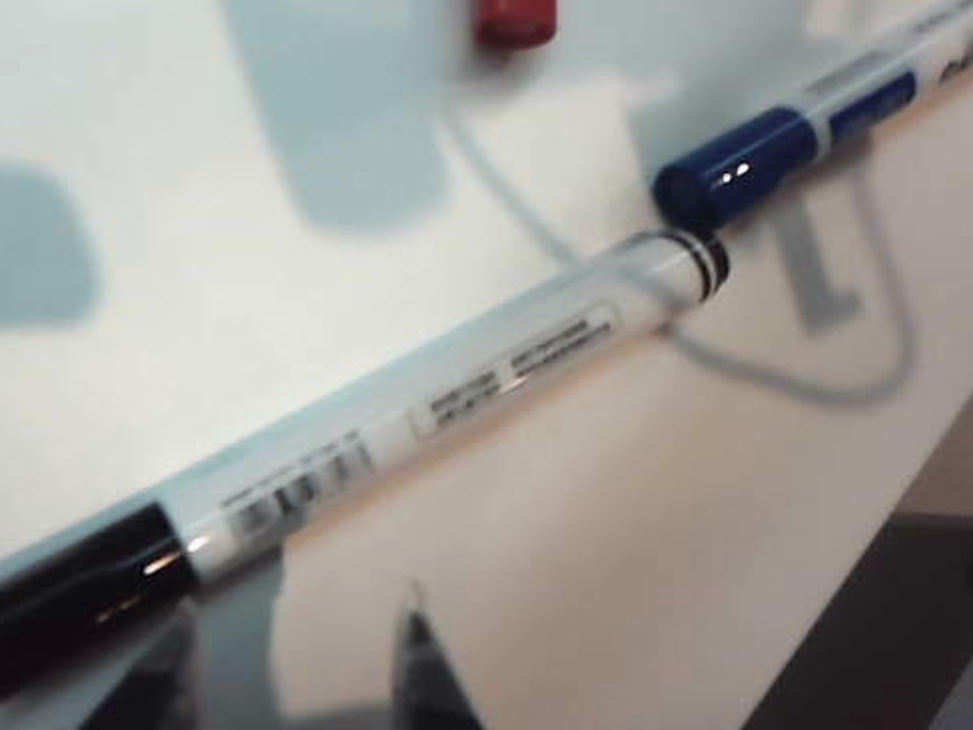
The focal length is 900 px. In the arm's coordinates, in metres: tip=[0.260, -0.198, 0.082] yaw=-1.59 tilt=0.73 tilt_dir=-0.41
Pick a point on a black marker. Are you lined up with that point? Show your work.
Black marker: pixel (331, 453)
Going straight down, the gripper lands at: (231, 582)
Offset right in the image ~ 0.015 m
Offset up in the image ~ 0.019 m
Image right, in the arm's axes = (cos(yaw), sin(yaw)) = (cos(-1.59), sin(-1.59)) = (-0.019, -1.000)
Image up, in the arm's axes = (-sin(yaw), cos(yaw)) = (1.000, -0.019)
Move = offset right * image right + offset up * image up = 0.015 * (-0.019, -1.000) + 0.019 * (1.000, -0.019) = (0.019, -0.015) m
Target = tip + move = (0.260, -0.198) + (0.019, -0.015) = (0.279, -0.213) m
Distance to move = sqrt(0.019**2 + (-0.015)**2) = 0.024 m
Lined up (within 0.02 m)? 0.024 >= 0.02, so no
